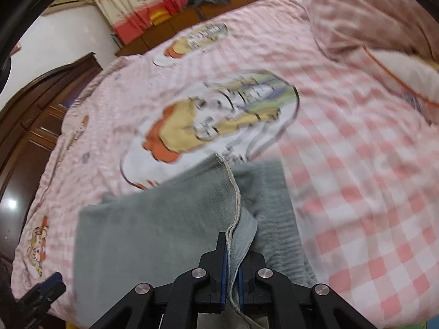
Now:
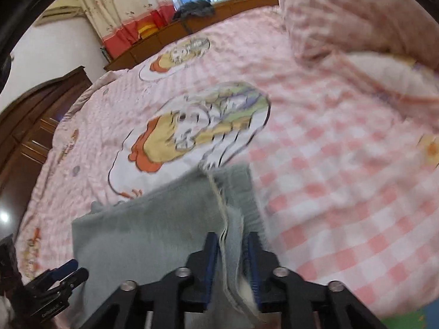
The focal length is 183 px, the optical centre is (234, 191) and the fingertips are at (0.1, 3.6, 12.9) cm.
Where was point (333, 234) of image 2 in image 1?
[367, 241]
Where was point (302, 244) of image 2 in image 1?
[336, 249]
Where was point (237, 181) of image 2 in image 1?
[272, 178]
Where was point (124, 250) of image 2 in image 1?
[132, 244]
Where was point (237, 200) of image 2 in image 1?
[270, 197]
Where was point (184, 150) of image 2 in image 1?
[206, 140]
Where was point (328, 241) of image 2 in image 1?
[363, 247]
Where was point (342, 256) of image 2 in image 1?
[374, 264]
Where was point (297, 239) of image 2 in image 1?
[332, 244]
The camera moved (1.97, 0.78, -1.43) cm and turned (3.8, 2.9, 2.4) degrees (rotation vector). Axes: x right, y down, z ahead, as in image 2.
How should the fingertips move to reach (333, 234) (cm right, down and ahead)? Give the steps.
Match in image 1: (367, 241)
Lens distortion: too large to triangulate
Depth ≈ 12.3 cm
Right of the camera ≈ 7.6 cm
Down from the camera ≈ 3.3 cm
From the fingertips = (right, down, depth) - fingertips = (7.6, 3.3, 12.3) - (0.1, 3.6, 12.9) = (7.5, -0.3, -0.6) cm
Between the fingers? no
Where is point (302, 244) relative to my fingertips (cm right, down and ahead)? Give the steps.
Match in image 1: (336, 249)
Lens distortion: too large to triangulate
Depth ≈ 13.0 cm
Right of the camera ≈ 5.3 cm
Down from the camera ≈ 4.1 cm
From the fingertips = (right, down, depth) - fingertips = (5.3, 4.1, 13.0) - (0.1, 3.6, 12.9) = (5.2, 0.5, 0.1) cm
Between the fingers? no
